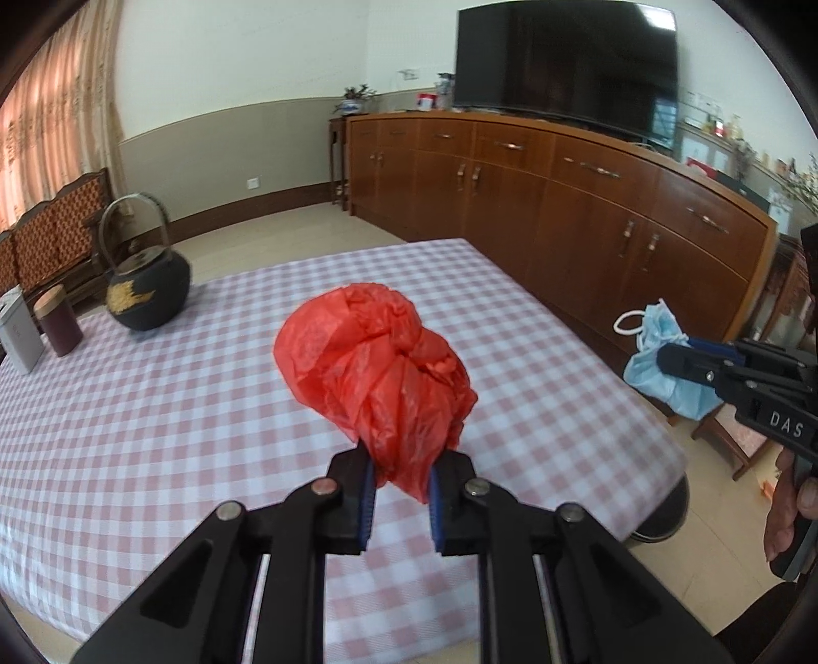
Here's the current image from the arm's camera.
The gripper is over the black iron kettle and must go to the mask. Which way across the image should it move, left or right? right
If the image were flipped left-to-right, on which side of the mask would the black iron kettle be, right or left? right
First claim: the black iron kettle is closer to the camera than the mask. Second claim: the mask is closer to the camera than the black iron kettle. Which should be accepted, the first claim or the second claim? the second claim
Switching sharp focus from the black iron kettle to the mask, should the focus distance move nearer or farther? nearer
